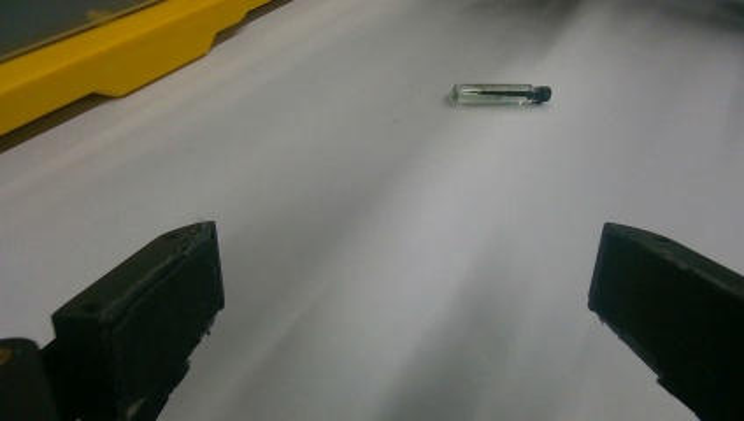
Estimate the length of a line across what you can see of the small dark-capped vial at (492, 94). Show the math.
Physical span ≈ 5.3 cm
Edges: (451, 94), (550, 94)
Span in pixels = 550 - 451 = 99 px
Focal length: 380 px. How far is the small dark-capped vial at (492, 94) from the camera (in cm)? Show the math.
Distance from the camera = focal length · physical span / span in pixels = 380 · 5.3 / 99 = 20.3 cm
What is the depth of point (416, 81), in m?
0.204
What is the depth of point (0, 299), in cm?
12.1
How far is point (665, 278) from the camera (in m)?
0.072
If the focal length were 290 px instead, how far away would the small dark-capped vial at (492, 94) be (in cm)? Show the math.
Distance from the camera = focal length · physical span / span in pixels = 290 · 5.3 / 99 = 15.5 cm
